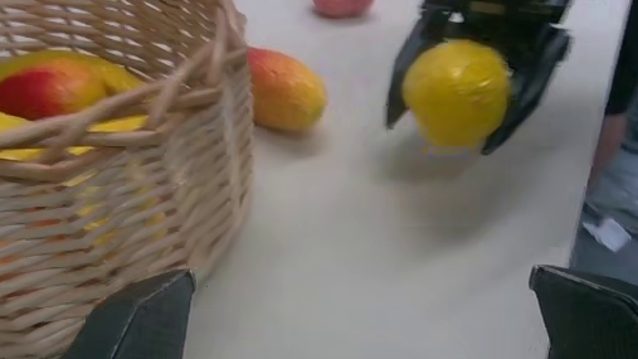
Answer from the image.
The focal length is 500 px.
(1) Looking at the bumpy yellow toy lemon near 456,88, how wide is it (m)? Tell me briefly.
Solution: The bumpy yellow toy lemon near 456,88 is roughly 0.052 meters across.
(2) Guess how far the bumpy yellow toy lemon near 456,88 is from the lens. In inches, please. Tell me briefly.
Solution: The range from the camera to the bumpy yellow toy lemon near 456,88 is 9.5 inches.
